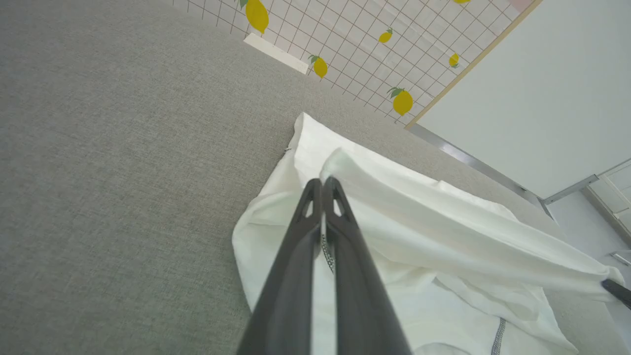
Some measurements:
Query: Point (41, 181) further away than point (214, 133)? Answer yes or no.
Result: No.
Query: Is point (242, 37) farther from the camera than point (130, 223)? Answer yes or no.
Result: Yes.
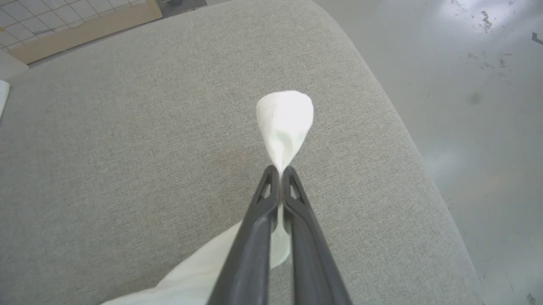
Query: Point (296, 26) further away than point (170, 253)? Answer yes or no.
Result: Yes.
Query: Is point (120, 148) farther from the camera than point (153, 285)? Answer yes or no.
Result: Yes.
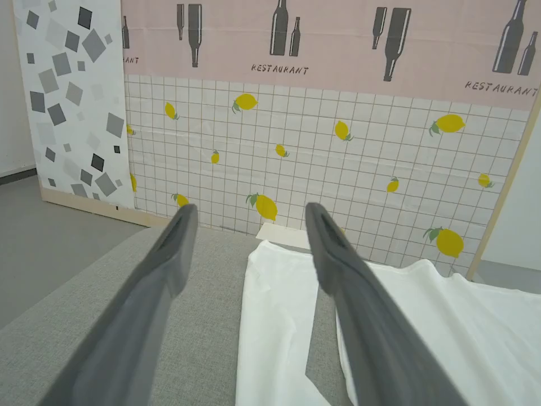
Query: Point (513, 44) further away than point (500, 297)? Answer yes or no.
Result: Yes.
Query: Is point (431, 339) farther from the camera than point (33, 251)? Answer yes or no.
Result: No.
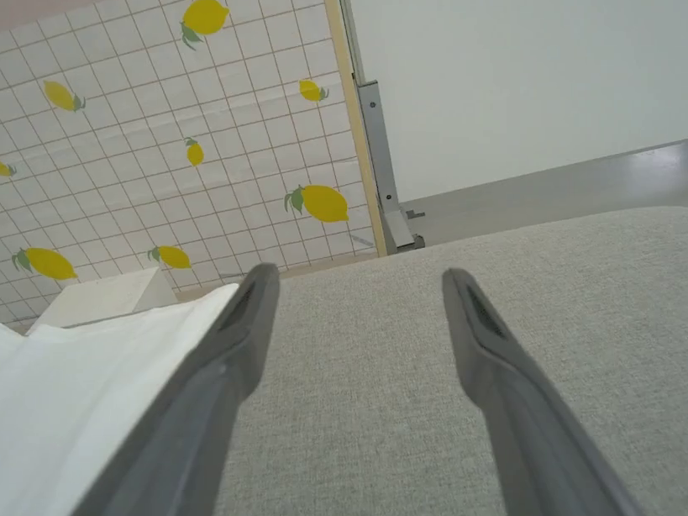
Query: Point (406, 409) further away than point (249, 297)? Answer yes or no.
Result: Yes.
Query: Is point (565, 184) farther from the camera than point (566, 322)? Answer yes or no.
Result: Yes.
